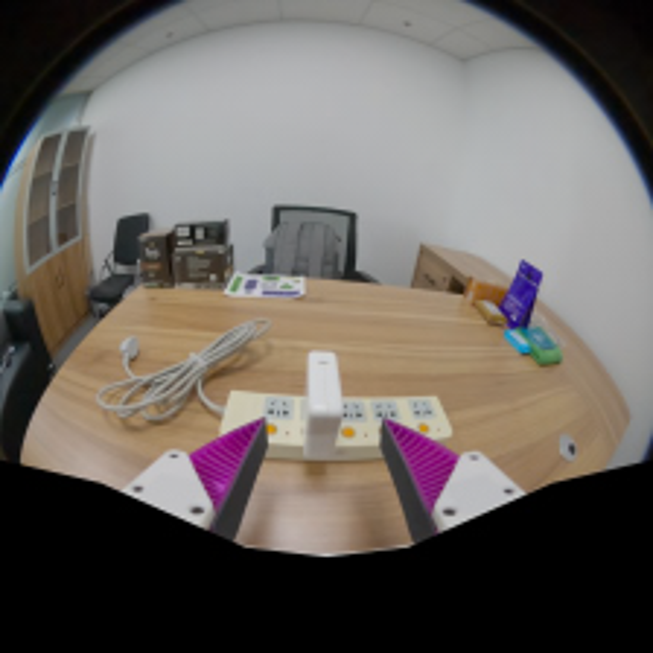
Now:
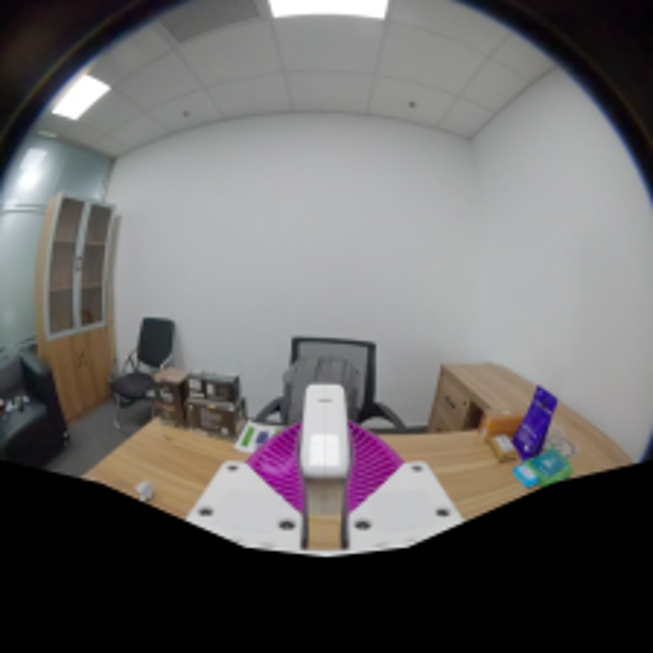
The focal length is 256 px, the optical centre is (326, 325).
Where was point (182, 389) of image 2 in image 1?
[169, 241]
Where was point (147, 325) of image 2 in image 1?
[122, 224]
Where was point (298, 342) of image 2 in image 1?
[280, 210]
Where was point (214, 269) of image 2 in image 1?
[191, 156]
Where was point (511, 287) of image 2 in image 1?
[494, 186]
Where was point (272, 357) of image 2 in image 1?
[250, 234]
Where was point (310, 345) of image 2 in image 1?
[292, 212]
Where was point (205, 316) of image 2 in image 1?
[181, 202]
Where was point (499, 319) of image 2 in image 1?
[480, 213]
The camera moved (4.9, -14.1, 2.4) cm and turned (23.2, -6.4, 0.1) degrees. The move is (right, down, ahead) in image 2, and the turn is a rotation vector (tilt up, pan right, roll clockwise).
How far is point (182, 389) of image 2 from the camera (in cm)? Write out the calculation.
Same point in image 1: (169, 241)
Lens distortion: too large to triangulate
Estimated depth ≈ 56.6 cm
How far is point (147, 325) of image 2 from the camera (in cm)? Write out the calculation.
Same point in image 1: (122, 224)
Lens distortion: too large to triangulate
Estimated depth ≈ 165.0 cm
